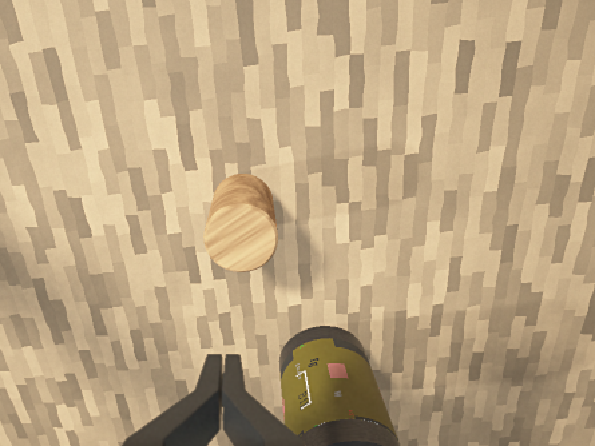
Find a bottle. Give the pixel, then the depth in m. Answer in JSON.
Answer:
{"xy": [336, 402], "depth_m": 0.243}

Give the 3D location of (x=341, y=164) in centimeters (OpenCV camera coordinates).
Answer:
(2.5, -3.5, 27.1)

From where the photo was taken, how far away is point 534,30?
25.6cm

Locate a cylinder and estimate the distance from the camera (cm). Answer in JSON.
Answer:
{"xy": [241, 225], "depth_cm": 21.4}

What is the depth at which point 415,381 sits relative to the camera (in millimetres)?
340

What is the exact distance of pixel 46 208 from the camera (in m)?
0.261

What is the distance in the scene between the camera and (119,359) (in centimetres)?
30.8

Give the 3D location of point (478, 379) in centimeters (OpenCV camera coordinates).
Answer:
(13.8, 12.2, 34.5)

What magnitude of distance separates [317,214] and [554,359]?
219mm

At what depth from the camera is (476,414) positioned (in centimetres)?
35.8

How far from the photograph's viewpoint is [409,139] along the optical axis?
27.0 cm

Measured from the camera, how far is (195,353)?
1.024 feet

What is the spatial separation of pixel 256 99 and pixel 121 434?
0.289 m

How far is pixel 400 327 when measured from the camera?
0.320 meters
